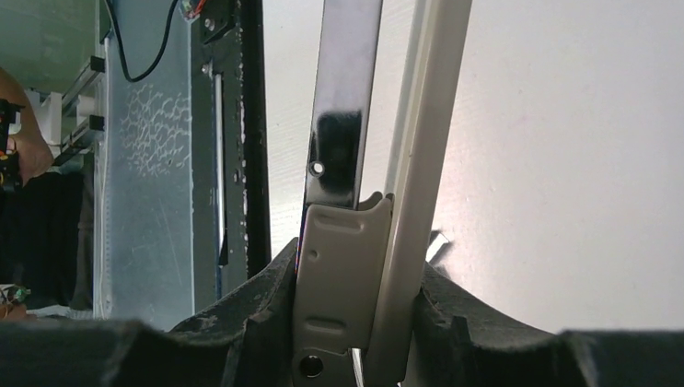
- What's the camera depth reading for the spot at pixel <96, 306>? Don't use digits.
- thirty-one inches
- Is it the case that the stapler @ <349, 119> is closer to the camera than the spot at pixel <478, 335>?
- no
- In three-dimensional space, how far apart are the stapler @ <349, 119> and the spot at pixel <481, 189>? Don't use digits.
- seven inches
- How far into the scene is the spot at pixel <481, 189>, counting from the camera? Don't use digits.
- ten inches
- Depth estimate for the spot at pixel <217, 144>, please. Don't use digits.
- nineteen inches
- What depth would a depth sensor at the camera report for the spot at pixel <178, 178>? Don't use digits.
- twenty-two inches
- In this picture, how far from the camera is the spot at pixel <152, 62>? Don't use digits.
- twenty-five inches
